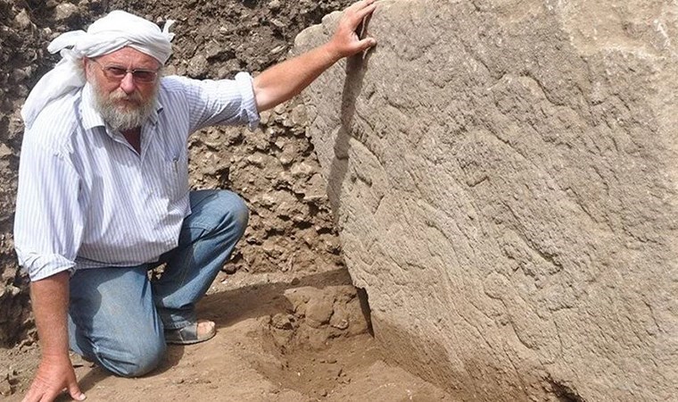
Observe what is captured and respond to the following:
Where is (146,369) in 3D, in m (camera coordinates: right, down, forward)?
(-0.66, 0.58, 2.87)

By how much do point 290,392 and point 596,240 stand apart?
123 centimetres

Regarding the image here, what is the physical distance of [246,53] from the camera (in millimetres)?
3996

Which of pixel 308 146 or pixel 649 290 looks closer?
pixel 649 290

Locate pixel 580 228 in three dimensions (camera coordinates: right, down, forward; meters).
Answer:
(0.55, 0.06, 1.92)

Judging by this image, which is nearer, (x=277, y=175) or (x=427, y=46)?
(x=427, y=46)

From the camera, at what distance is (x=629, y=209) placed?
178 centimetres

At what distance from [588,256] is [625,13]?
0.54 metres

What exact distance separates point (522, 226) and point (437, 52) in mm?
549

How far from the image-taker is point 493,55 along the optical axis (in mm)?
2082

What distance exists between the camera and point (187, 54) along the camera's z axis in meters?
4.08

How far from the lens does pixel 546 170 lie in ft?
6.50

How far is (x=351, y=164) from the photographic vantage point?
296 centimetres

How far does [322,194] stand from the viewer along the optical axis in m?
3.94

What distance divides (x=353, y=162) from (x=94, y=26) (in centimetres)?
98

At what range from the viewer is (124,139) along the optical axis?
284cm

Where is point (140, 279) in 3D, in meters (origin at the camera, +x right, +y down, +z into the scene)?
(-0.71, 0.28, 2.98)

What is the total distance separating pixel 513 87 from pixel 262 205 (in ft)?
7.22

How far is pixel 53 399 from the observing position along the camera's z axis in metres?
2.62

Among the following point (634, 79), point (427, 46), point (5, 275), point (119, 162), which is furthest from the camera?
point (5, 275)

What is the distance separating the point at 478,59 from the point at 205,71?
2.15 meters

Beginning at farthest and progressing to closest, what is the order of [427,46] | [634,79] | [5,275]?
[5,275]
[427,46]
[634,79]

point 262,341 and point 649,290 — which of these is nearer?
point 649,290
